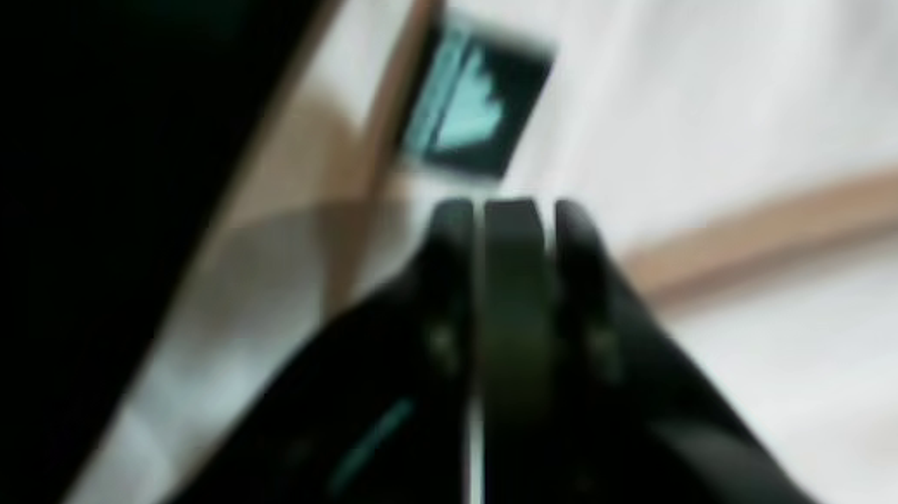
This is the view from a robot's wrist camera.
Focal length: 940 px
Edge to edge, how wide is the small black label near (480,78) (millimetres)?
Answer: 16 mm
